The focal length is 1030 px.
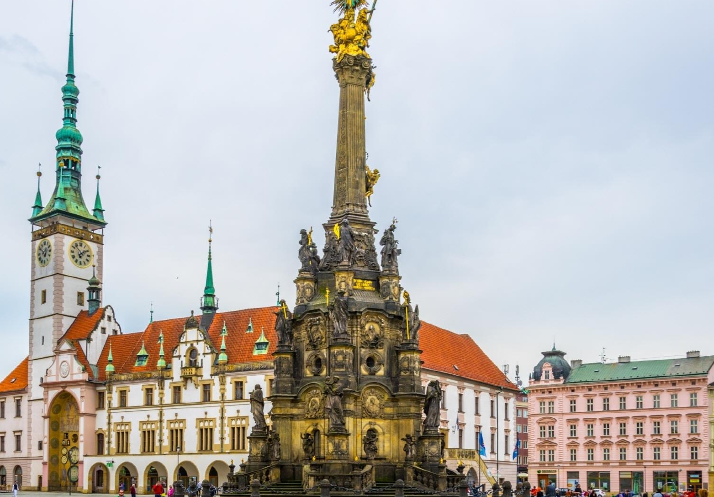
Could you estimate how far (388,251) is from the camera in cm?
3839

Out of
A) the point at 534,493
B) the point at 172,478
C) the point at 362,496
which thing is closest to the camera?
the point at 362,496

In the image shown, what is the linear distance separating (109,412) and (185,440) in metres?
8.49

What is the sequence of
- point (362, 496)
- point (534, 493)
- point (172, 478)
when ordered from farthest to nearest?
point (172, 478) → point (534, 493) → point (362, 496)

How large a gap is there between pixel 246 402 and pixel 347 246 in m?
35.2

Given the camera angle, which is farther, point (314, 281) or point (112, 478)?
point (112, 478)

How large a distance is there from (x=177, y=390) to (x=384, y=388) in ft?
135

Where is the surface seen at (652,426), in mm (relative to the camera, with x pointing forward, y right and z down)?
(79764, 22487, 13563)

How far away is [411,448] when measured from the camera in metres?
35.6

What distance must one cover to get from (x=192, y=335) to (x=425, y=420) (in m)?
41.0

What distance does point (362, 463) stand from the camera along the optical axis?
3493 centimetres

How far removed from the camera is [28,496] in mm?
66116

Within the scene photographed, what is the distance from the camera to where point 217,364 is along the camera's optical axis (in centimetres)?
7278

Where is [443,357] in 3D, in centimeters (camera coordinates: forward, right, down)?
(7657, 641, 808)

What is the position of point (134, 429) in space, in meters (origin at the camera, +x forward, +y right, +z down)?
(76.54, -16.68, 13.62)

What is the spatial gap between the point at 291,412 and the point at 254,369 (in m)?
34.0

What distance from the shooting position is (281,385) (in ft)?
121

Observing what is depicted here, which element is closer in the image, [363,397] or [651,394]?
[363,397]

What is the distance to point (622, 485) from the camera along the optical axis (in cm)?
8000

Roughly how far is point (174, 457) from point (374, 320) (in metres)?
41.0

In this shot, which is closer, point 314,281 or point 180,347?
point 314,281

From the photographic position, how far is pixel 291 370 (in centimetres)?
3703

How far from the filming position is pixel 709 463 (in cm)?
7695
